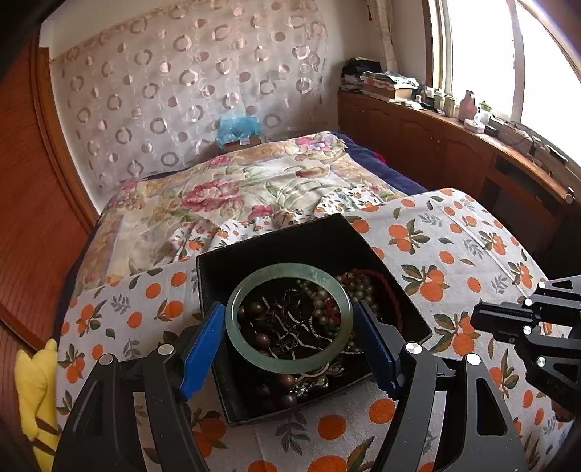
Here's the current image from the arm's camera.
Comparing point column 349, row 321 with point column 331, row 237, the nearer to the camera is point column 349, row 321.
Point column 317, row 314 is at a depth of 16.4 cm.
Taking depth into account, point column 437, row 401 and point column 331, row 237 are 17.4 cm apart.
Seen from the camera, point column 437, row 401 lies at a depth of 11.6 cm.
